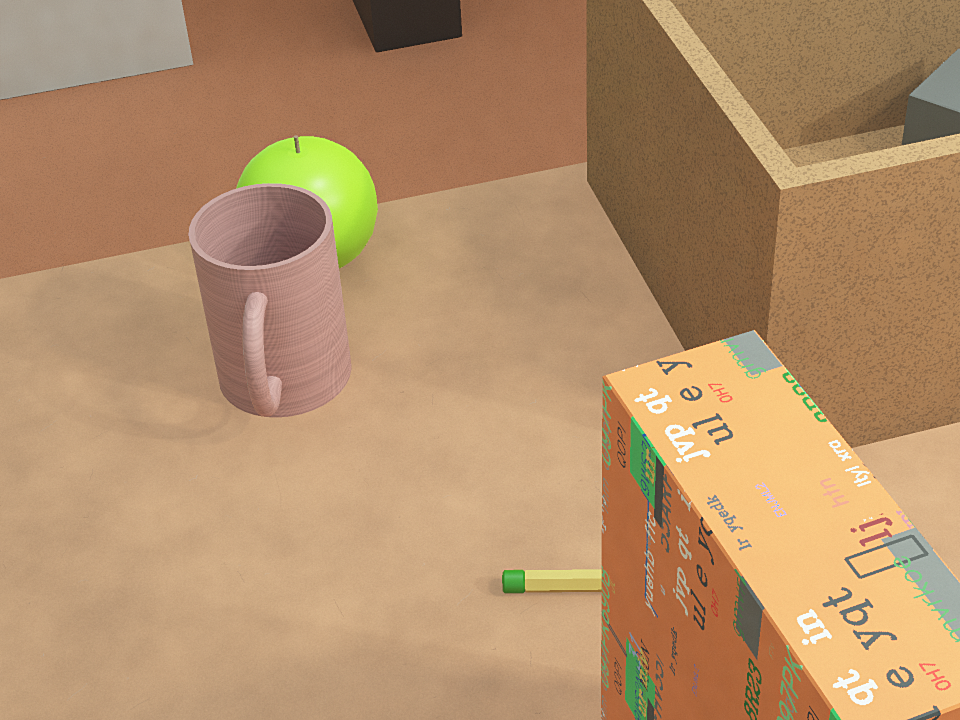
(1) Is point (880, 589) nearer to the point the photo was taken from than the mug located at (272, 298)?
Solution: yes
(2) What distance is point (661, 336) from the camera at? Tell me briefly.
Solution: Roughly 885 mm from the viewpoint.
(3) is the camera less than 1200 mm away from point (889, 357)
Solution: yes
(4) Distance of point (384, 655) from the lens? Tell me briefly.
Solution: Approximately 731 mm.
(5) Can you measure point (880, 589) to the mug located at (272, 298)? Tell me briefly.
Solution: They're about 400 mm apart.
